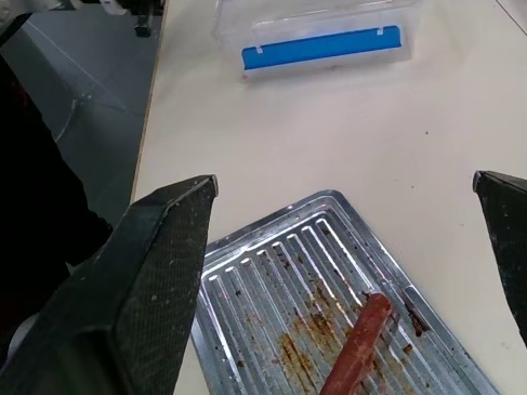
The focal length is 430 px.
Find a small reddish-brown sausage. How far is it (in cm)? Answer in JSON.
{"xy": [352, 367], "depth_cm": 23.3}
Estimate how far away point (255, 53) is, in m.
0.396
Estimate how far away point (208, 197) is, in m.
0.094
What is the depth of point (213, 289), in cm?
29.3
